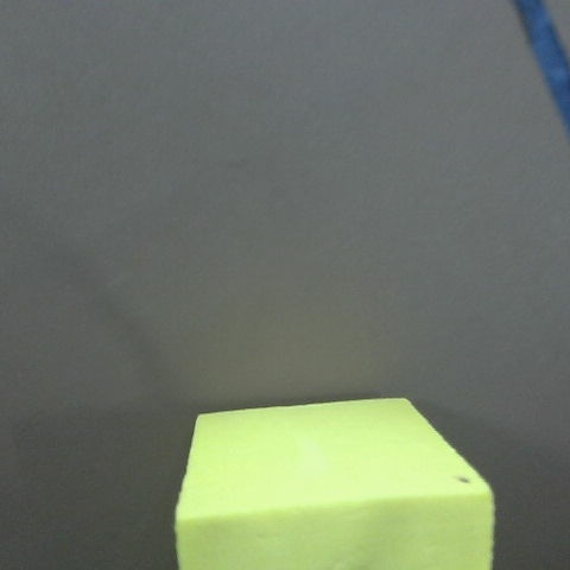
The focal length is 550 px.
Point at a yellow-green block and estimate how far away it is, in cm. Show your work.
Location: (341, 486)
Opposite edges: (183, 484), (487, 484)
Size in the image = 487 - 183 = 304 px
Real size: about 6.4 cm
Distance = focal length * real size / size in the image = 550 * 6.4 / 304 = 11.6 cm
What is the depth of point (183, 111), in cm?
16.1
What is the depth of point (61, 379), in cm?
16.3
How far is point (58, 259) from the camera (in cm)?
16.0
